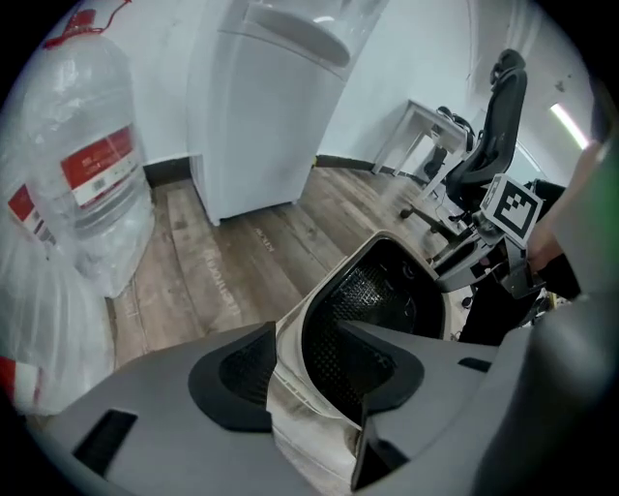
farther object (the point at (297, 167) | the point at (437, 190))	The point at (437, 190).
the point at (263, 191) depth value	0.363m.
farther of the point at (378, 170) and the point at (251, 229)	The point at (378, 170).
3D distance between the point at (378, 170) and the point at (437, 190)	1.990m.
